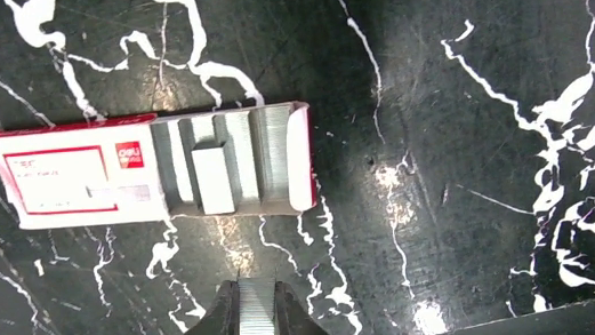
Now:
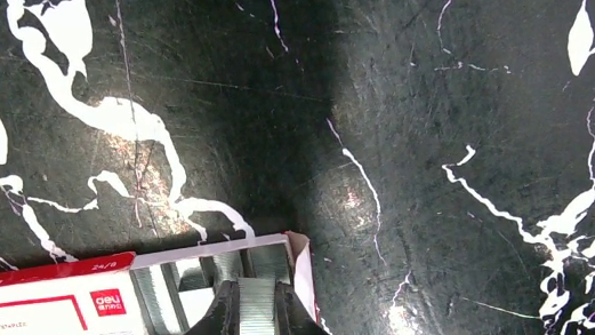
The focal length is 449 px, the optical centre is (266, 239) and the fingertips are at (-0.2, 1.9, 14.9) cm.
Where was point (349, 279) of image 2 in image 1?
[349, 156]
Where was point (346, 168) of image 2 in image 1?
[350, 39]
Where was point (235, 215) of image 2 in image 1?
[248, 82]
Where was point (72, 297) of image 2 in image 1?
[99, 148]
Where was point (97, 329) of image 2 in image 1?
[118, 181]
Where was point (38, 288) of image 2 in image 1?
[70, 137]
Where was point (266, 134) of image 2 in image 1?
[279, 0]
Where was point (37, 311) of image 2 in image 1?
[68, 160]
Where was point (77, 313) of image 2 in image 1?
[102, 164]
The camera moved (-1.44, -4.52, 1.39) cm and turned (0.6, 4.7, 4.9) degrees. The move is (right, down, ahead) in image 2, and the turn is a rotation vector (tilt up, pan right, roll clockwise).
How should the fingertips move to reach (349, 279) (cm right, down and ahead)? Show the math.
Same point in image 1: (349, 156)
Lens distortion: small
Corrected for the turn = (349, 156) rotated by (-0.6, -4.7, -4.9) degrees = (304, 157)
Shift in y = 157 - 279 = -122 px
Pixels from centre = 157 - 239 = -82 px
Depth = (focal length × move down - pixels from centre × move ahead) / shift = (449 × (-4.52) - (-82) × 1.39) / (-122) = (-2029.48 - (-113.98)) / (-122) = -1915.5 / (-122) = 15.7 cm
Right of the camera = (x - centre x) × depth / focal length = (349 - 266) × 15.7 / 449 = 2.9 cm
Down from the camera = (y - centre y) × depth / focal length = (279 - 239) × 15.7 / 449 = 1.4 cm
Offset = (right, down, depth) - fingertips = (2.9, 1.4, 15.7) - (-0.2, 1.9, 14.9) = (3.1, -0.5, 0.8) cm
Would the fingertips close on that exact spot? maybe
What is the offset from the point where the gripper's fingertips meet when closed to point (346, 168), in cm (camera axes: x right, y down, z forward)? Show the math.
Same point in image 1: (350, 39)
Lens distortion: small
Corrected for the turn = (350, 39) rotated by (-0.6, -4.7, -4.9) degrees = (295, 42)
Shift in y = 42 - 168 = -126 px
Pixels from centre = 42 - 239 = -197 px
Depth = (focal length × move down - pixels from centre × move ahead) / shift = (449 × (-4.52) - (-197) × 1.39) / (-126) = (-2029.48 - (-273.83)) / (-126) = -1755.65 / (-126) = 13.9 cm
Right of the camera = (x - centre x) × depth / focal length = (346 - 266) × 13.9 / 449 = 2.5 cm
Down from the camera = (y - centre y) × depth / focal length = (168 - 239) × 13.9 / 449 = -2.2 cm
Offset = (right, down, depth) - fingertips = (2.5, -2.2, 13.9) - (-0.2, 1.9, 14.9) = (2.7, -4.1, -1.0) cm
Would the fingertips close on that exact spot? no
